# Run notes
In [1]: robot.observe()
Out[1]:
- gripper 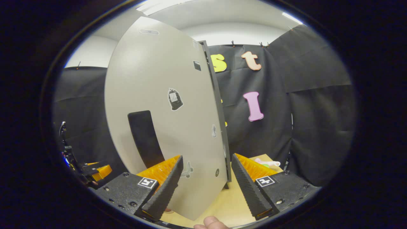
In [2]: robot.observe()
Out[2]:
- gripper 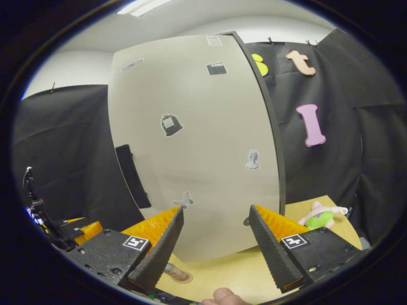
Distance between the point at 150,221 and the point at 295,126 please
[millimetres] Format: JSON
{"value_mm": 832}
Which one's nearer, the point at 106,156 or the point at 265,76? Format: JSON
{"value": "point at 265,76"}
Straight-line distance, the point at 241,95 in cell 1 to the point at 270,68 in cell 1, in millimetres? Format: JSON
{"value_mm": 453}
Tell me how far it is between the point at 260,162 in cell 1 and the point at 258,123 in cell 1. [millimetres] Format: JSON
{"value_mm": 388}
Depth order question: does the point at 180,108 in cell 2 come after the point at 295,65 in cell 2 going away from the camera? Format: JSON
{"value": false}
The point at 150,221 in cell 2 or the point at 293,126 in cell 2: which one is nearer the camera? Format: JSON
{"value": "point at 150,221 in cell 2"}
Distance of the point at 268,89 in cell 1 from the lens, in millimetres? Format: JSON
{"value_mm": 757}
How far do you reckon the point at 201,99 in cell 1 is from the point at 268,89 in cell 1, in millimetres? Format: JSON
{"value_mm": 770}
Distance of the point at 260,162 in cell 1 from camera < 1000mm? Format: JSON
{"value": true}
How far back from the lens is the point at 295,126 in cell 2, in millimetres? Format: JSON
{"value_mm": 648}
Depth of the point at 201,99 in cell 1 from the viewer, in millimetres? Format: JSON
{"value_mm": 302}
